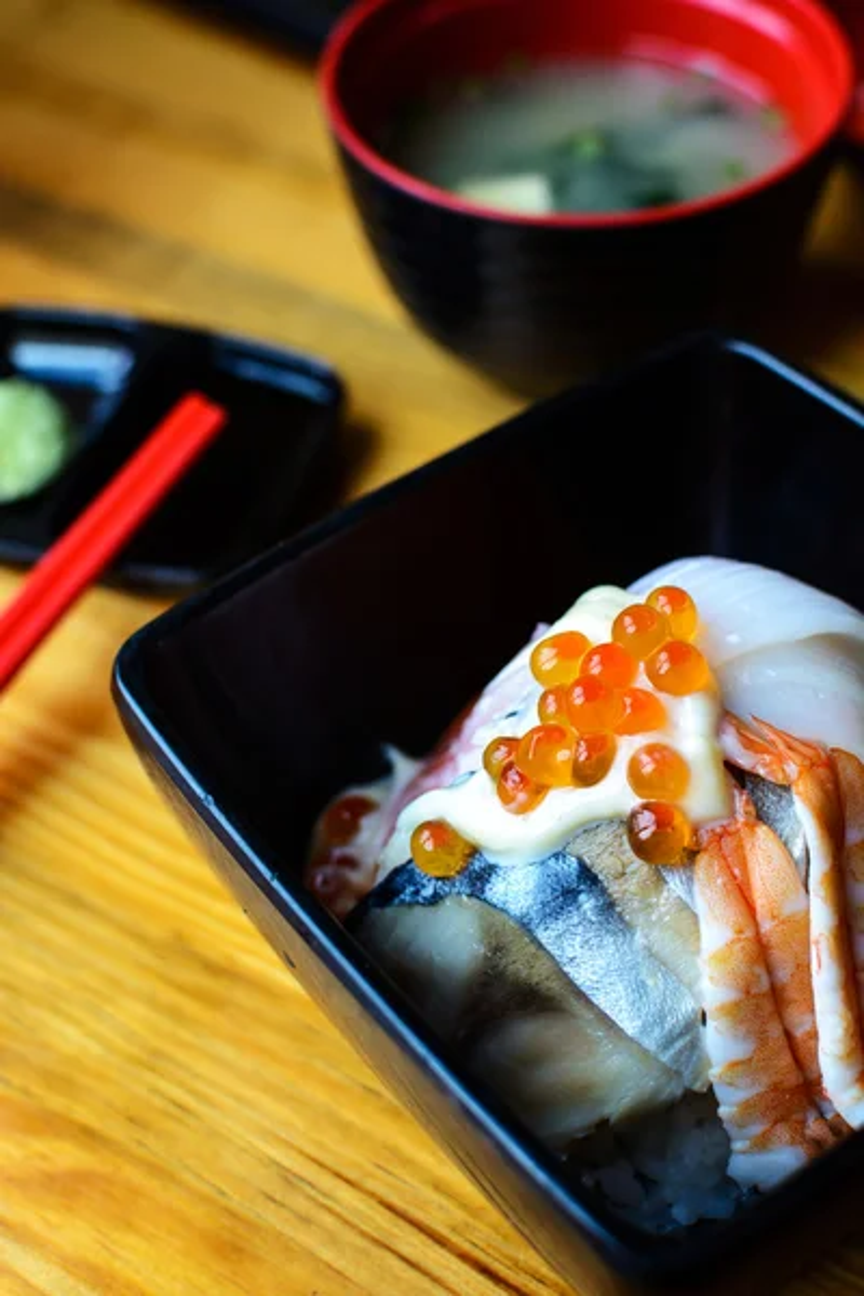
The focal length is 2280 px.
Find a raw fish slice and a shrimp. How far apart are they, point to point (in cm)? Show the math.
Raw fish slice: at (575, 945), depth: about 32.5 cm
Shrimp: at (750, 1033), depth: about 31.7 cm
Offset in the image plane: about 2.6 cm
Depth offset = 32.5 - 31.7 = 0.8 cm
Distance = sqrt(offset in the image plane^2 + depth offset^2) = sqrt(2.6^2 + 0.8^2) = 2.7 cm
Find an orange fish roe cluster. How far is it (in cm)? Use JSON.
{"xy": [610, 716], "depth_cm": 32.2}
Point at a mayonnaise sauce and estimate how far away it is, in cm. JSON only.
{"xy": [571, 802], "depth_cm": 32.0}
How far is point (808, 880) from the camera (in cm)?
31.7
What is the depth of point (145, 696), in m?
0.341
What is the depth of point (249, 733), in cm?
37.6
